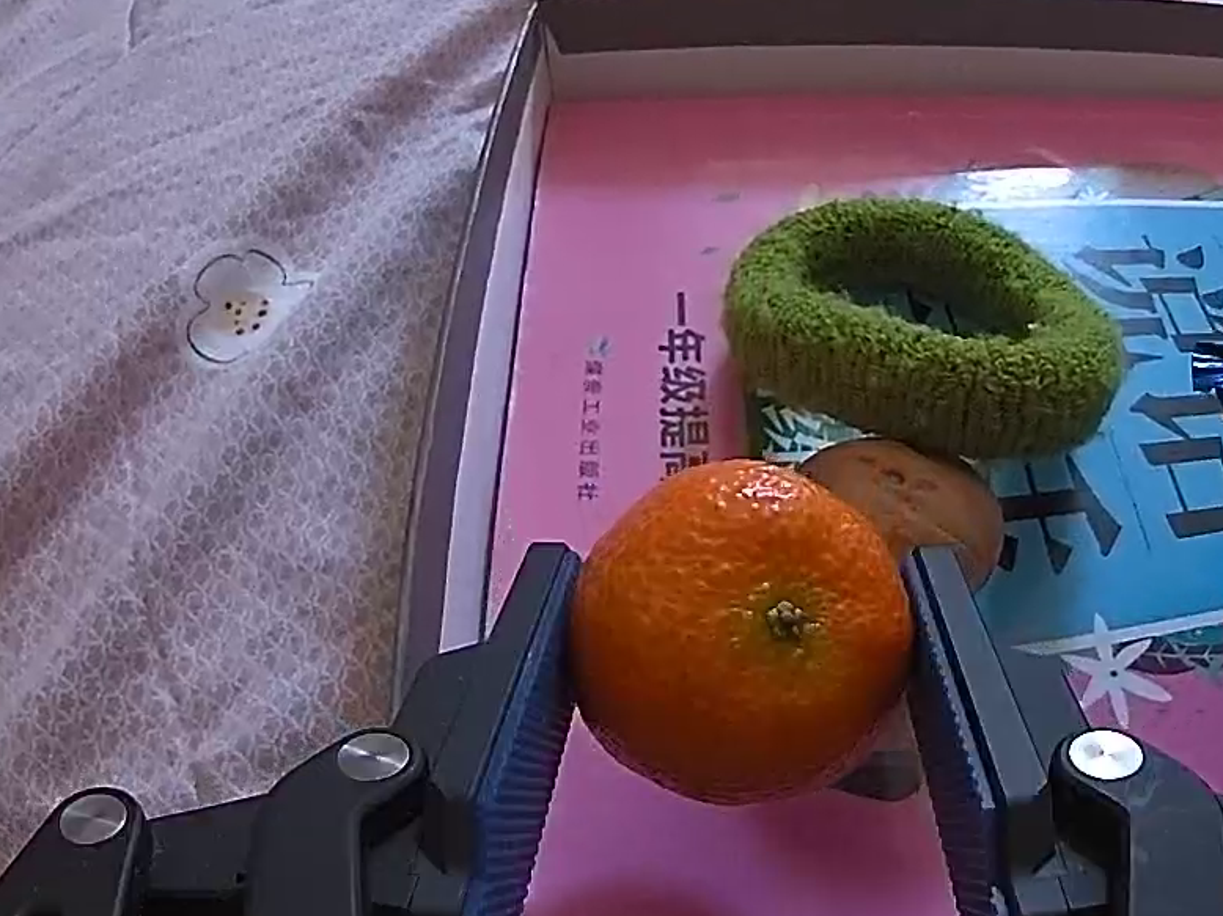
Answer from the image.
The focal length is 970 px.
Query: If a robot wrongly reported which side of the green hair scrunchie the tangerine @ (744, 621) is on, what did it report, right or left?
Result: right
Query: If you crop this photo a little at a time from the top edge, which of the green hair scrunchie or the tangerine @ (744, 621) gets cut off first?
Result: the green hair scrunchie
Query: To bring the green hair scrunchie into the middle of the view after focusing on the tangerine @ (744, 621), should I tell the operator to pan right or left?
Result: right
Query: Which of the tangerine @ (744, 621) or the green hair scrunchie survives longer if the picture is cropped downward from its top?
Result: the tangerine
